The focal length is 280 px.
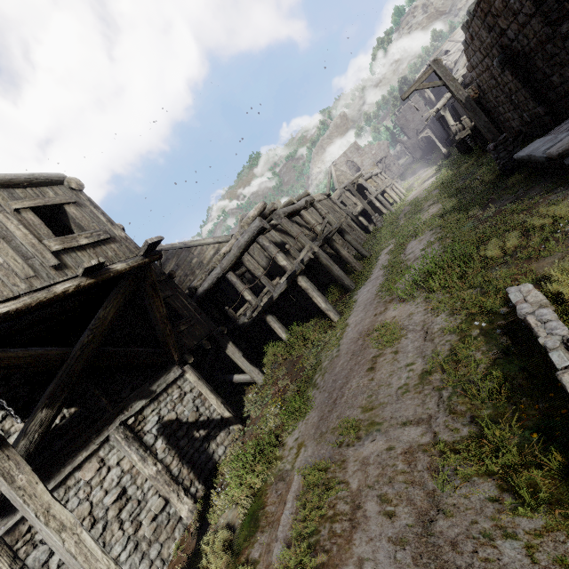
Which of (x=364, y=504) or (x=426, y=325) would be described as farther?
(x=426, y=325)

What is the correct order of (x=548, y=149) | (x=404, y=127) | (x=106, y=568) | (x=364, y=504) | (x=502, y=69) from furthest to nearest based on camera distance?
(x=404, y=127), (x=502, y=69), (x=548, y=149), (x=106, y=568), (x=364, y=504)

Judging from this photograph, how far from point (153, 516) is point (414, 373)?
21.0 feet

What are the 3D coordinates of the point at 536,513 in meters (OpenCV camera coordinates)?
(2.10, 1.91, 2.37)

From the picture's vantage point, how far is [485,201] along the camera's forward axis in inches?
365

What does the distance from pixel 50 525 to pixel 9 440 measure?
296 cm

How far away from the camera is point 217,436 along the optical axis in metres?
8.27

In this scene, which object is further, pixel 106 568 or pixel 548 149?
pixel 548 149

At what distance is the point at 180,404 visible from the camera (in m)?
8.10

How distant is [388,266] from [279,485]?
25.9 feet

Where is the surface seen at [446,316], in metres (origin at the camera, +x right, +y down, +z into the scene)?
(3.08, 0.60, 5.40)

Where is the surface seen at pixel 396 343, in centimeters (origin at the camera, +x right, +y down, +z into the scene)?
(232, 123, 593)

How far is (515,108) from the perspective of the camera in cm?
1226

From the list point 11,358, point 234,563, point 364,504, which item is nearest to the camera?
point 364,504

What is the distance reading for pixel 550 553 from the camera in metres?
2.14

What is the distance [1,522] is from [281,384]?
665 centimetres

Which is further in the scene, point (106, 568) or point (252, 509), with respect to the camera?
point (252, 509)

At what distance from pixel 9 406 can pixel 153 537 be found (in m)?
4.09

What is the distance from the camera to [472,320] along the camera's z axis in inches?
190

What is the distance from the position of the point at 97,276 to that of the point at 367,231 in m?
25.2

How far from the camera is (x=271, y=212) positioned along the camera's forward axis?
13.0m

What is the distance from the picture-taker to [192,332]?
1007cm

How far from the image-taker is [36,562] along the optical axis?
16.2 ft
